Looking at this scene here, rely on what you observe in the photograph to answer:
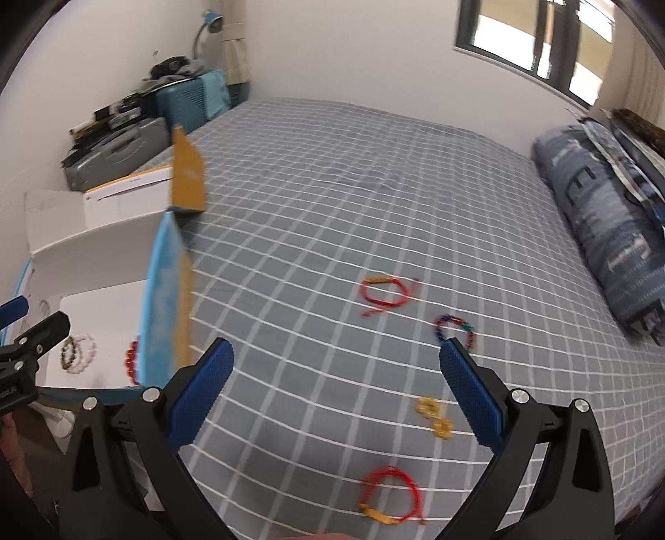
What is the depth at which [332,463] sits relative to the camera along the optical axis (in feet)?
0.676

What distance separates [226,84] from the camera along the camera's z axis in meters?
0.892

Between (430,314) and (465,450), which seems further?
(430,314)

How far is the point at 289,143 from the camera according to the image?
754 millimetres

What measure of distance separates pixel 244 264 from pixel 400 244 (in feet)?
0.894

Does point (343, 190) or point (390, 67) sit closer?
point (343, 190)

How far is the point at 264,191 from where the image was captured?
1.783 ft

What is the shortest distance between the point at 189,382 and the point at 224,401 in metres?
0.215

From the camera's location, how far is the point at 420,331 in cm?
32.4

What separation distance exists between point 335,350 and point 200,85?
3.873ft

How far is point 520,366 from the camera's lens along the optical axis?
28.5cm

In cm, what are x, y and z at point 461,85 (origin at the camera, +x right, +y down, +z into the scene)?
(50.2, -76.7, 76.3)

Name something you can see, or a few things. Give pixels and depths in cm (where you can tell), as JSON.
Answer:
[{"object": "pink-white bead bracelet", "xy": [81, 353]}, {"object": "dark-framed window", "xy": [536, 37]}, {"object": "multicoloured bead bracelet", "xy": [455, 330]}, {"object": "wide bed", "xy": [353, 199], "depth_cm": 54.9}, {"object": "red cord bracelet", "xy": [384, 295]}, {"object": "rolled blue patterned quilt", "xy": [602, 224]}]

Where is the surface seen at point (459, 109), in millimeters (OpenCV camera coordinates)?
(508, -687, 841)

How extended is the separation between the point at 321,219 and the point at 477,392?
17.43 inches

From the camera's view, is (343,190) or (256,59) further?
(256,59)

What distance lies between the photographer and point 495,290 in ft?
1.272

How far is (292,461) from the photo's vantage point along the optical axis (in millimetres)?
204
